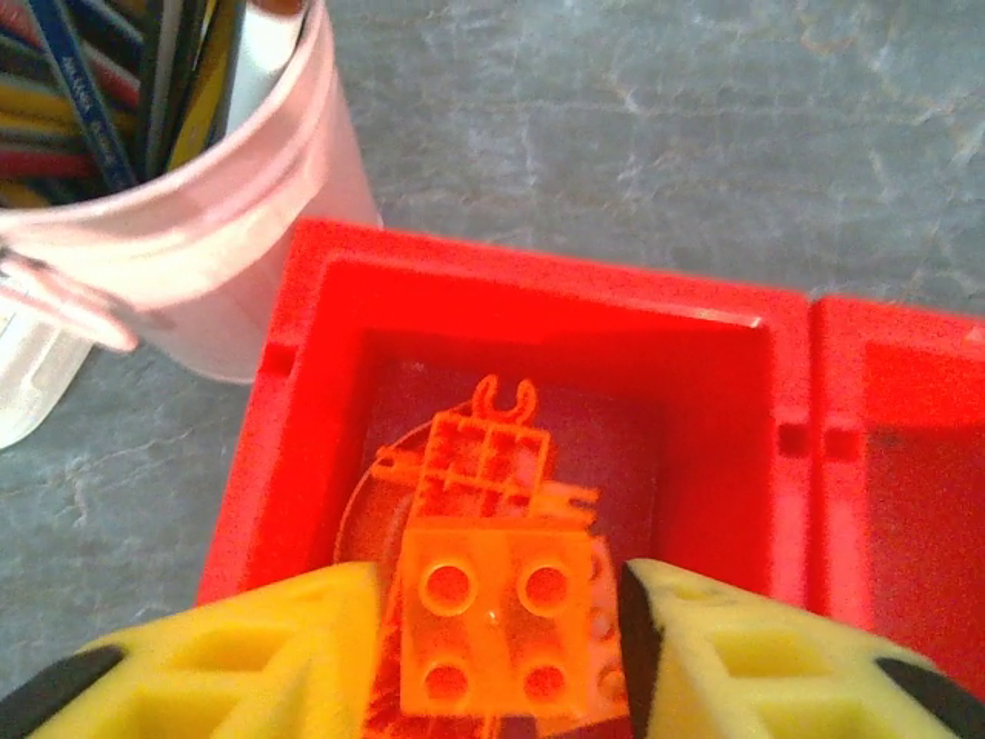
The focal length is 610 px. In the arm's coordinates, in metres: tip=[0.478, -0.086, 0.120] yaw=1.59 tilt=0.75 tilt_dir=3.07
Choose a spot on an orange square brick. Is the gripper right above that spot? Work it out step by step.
Orange square brick: pixel (485, 624)
Spot straight below the gripper: (492, 595)
Gap right in the image ~ -0.001 m
Gap up in the image ~ -0.004 m
Image right, in the arm's axes = (cos(yaw), sin(yaw)) = (cos(1.59), sin(1.59)) = (-0.019, 1.000)
Image up, in the arm's axes = (-sin(yaw), cos(yaw)) = (-1.000, -0.019)
Move = gap right * image right + gap up * image up = -0.001 * (-0.019, 1.000) + (-0.004) * (-1.000, -0.019) = (0.004, -0.001) m
Target = tip + move = (0.478, -0.086) + (0.004, -0.001) = (0.482, -0.087) m
Length of the move = sqrt(0.004**2 + (-0.001)**2) = 0.004 m
Lined up (within 0.02 m)? 0.004 < 0.02, so yes
